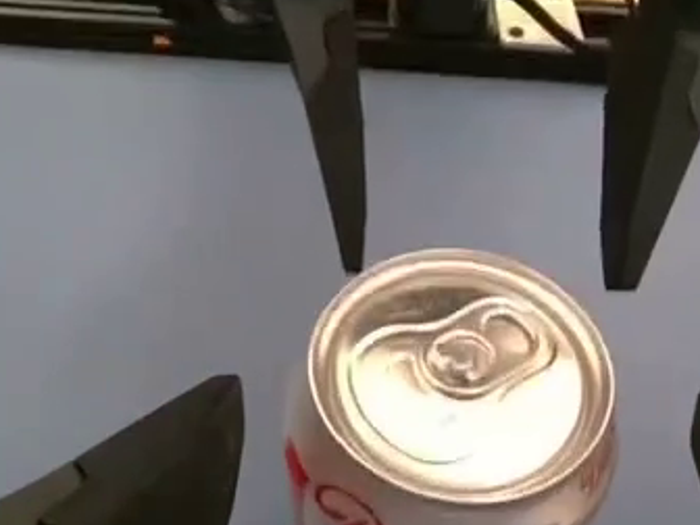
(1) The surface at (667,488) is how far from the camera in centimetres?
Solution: 23.4 cm
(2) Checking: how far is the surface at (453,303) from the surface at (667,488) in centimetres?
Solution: 16.0 cm
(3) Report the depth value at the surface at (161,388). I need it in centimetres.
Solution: 27.4 cm
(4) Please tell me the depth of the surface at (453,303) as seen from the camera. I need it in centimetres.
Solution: 13.0 cm
